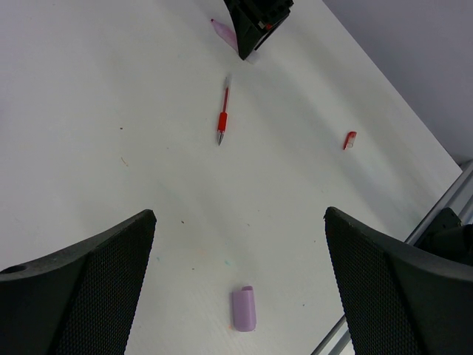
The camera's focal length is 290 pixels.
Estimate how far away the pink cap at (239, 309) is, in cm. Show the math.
Physical size ≈ 2.8 cm
Endpoints: (230, 310), (255, 308)
Size in pixels = √((255 − 230)² + (310 − 308)²) = 25 px
Distance = focal length × physical size ÷ size in pixels = 290 × 2.8 ÷ 25 = 32.5 cm
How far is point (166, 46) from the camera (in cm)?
43.1
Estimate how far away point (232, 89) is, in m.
0.45
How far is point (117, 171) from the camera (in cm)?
32.9
